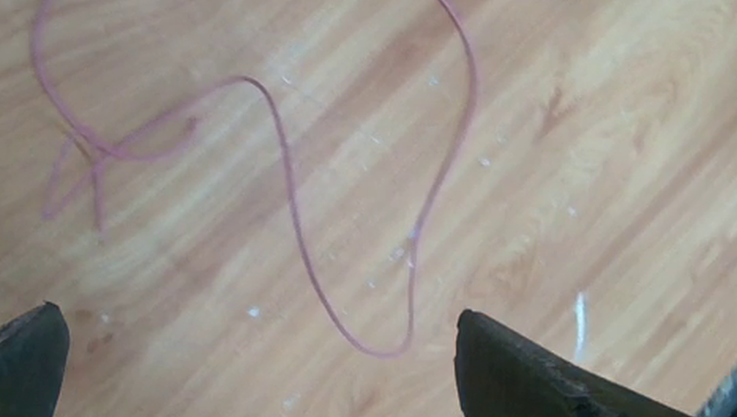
What's the z-distance of the surface at (448, 321) from the camera?
[A] 16.8 centimetres
[B] 28.2 centimetres

B

What's the z-distance of the surface at (572, 206) from the camera?
[A] 54.4 centimetres
[B] 17.2 centimetres
[C] 30.6 centimetres

C

What's the z-distance of the surface at (253, 258) from the camera?
[A] 7.7 centimetres
[B] 13.4 centimetres
[C] 4.5 centimetres
[D] 23.1 centimetres

D

